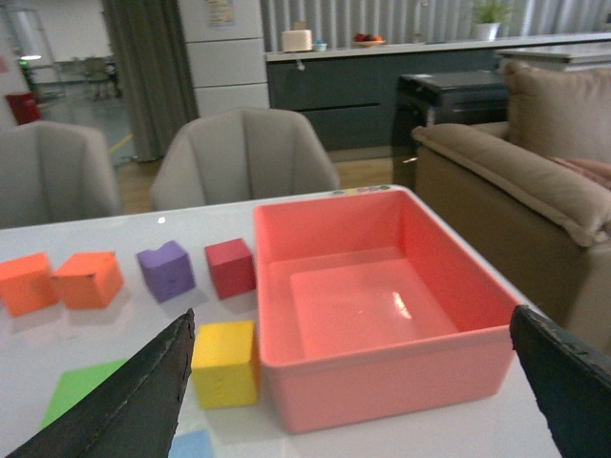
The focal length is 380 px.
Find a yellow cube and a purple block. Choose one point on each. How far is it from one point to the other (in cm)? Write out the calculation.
Yellow cube: at (225, 352), depth ≈ 37.7 cm
Purple block: at (166, 266), depth ≈ 54.2 cm
Offset across the image ≈ 13.9 cm
Depth offset = 54.2 - 37.7 = 16.5 cm
Total distance = √(offset across the image² + depth offset²) = √(13.9² + 16.5²) = 21.6 cm
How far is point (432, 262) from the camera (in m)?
0.523
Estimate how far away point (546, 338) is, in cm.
8.3
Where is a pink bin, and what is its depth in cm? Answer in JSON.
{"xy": [385, 322], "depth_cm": 49.4}
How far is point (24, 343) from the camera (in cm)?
49.8
